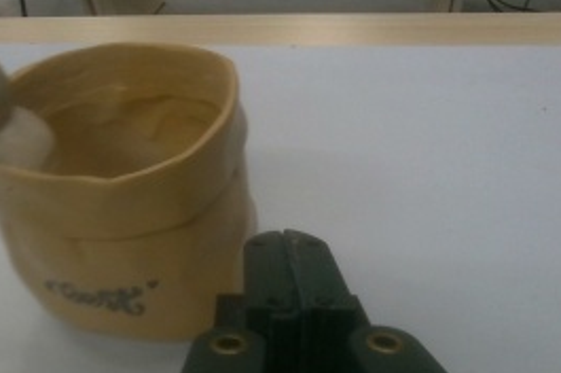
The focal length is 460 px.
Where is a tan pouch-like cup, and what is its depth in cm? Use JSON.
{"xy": [128, 221], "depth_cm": 11.5}
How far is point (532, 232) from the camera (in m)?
0.177
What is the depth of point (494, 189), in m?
0.195
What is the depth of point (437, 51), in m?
0.275
